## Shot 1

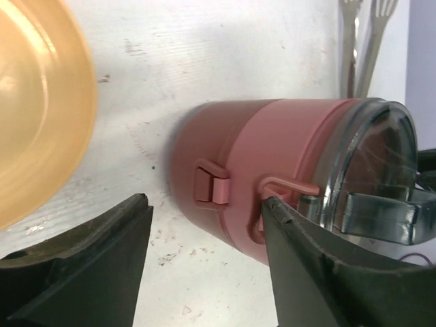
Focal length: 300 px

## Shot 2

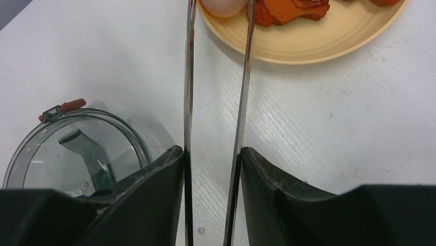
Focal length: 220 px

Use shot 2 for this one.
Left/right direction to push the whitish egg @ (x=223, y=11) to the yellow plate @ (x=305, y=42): right.
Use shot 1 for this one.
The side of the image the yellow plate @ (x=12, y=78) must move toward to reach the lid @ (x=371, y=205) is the right.
